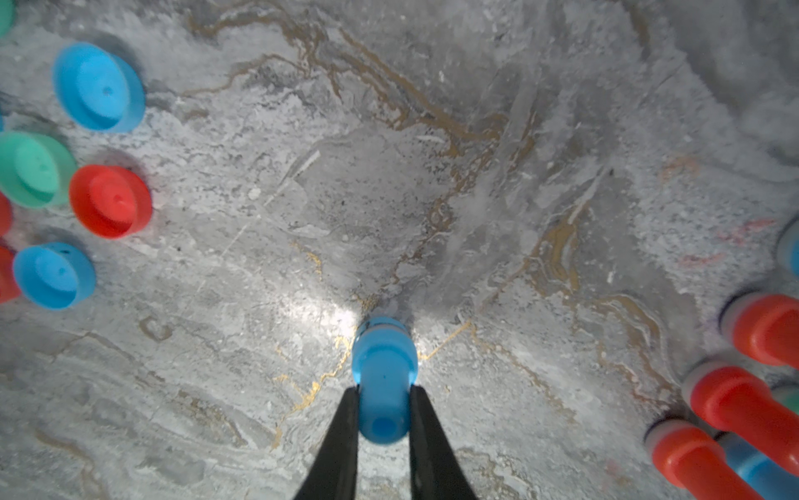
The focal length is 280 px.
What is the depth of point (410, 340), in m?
0.109
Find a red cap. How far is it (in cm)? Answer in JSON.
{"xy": [109, 195], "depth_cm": 11.1}
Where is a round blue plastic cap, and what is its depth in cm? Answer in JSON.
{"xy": [384, 349], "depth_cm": 10.3}
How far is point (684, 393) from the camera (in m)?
0.127
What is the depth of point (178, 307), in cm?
12.4
